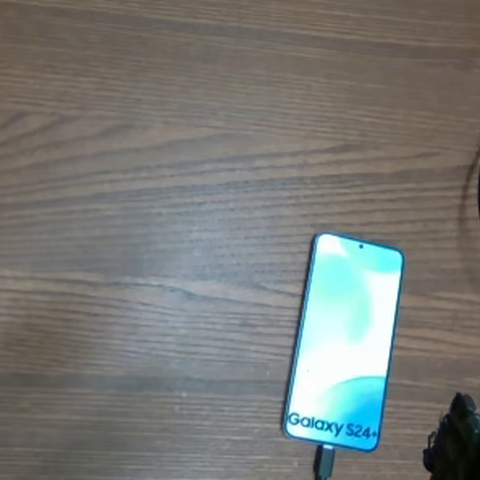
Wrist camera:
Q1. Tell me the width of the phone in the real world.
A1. Roughly 7.3 cm

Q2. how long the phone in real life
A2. Roughly 15.8 cm

